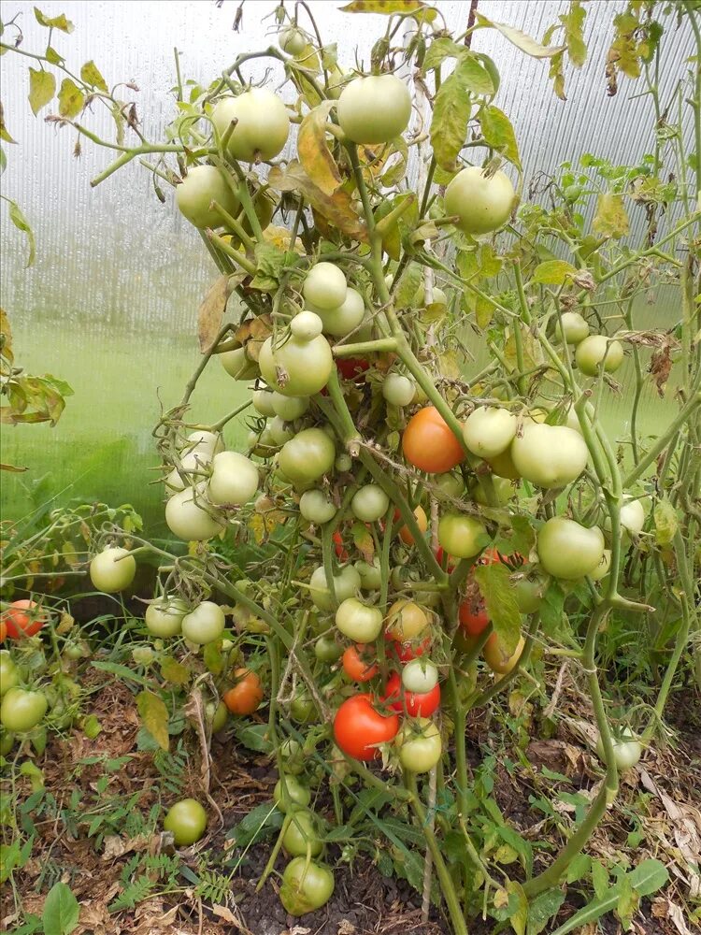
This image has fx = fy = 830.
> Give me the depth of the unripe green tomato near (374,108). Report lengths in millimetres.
627 mm
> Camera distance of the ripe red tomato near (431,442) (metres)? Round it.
0.75 m
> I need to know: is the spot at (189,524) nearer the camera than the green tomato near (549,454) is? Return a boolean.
False
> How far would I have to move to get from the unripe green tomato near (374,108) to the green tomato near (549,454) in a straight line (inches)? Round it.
12 in
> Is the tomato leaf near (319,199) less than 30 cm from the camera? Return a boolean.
False
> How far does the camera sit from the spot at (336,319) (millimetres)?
718 mm
